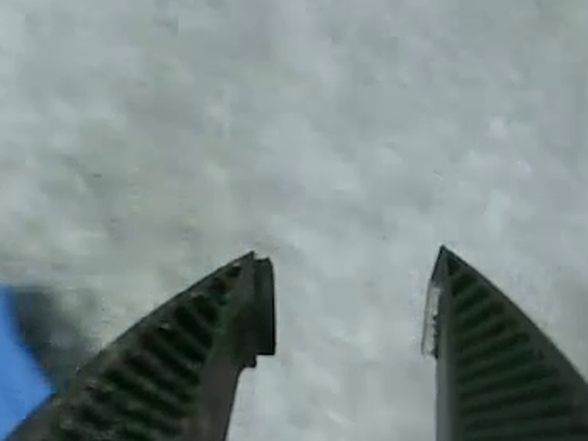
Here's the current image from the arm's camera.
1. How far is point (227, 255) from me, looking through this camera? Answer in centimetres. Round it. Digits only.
22
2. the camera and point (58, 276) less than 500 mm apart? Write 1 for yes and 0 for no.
1
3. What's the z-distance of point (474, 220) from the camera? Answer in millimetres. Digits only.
215
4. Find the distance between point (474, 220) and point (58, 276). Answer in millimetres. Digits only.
126
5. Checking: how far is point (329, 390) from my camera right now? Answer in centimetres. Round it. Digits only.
23
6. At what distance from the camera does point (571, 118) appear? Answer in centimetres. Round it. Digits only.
21
